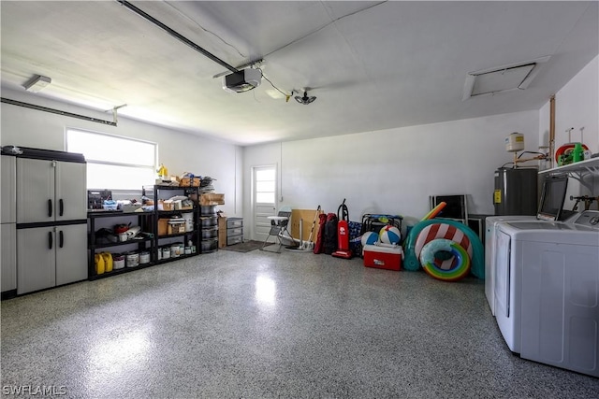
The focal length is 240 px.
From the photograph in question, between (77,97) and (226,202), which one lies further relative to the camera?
(226,202)

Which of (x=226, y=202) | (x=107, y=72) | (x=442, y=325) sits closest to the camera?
(x=442, y=325)

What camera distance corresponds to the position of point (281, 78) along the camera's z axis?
9.77 ft

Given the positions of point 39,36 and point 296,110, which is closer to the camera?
point 39,36

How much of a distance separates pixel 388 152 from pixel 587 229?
147 inches

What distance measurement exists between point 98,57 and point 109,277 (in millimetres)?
3169

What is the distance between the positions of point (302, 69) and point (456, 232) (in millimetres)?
3432

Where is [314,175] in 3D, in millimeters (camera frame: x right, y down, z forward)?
(389, -613, 6156)

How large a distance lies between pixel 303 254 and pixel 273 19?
431 centimetres

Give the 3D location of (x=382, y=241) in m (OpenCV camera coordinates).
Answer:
(1.58, 0.80, 4.66)

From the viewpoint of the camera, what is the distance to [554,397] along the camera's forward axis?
154 centimetres

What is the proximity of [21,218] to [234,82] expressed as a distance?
3273 mm

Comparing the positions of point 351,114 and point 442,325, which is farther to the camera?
point 351,114

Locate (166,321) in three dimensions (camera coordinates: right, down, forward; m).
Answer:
(-1.36, 1.25, 2.49)

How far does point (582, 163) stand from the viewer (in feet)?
6.81

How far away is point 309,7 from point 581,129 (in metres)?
3.31

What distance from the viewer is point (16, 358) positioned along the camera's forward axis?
1.92 metres

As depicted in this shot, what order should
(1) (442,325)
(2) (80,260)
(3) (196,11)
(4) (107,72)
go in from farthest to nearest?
1. (2) (80,260)
2. (4) (107,72)
3. (1) (442,325)
4. (3) (196,11)

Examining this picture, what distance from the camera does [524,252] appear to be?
1.87m

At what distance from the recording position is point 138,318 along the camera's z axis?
256 centimetres

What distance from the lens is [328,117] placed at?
4480mm

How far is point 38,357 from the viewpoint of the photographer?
6.36 ft

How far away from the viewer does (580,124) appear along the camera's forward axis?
279 centimetres
